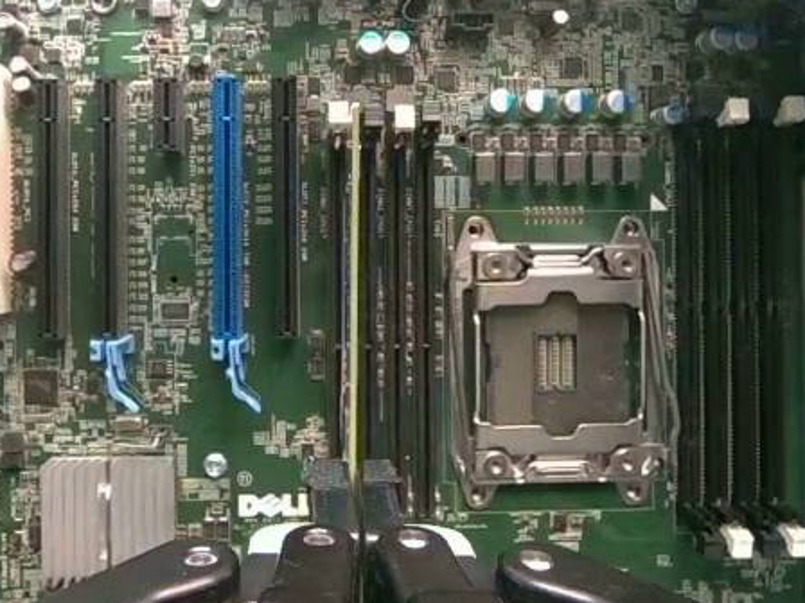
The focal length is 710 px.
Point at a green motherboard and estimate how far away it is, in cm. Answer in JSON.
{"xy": [380, 157], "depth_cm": 24.9}
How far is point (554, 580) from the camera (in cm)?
8.5
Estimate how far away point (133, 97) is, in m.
0.25
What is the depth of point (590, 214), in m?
0.25
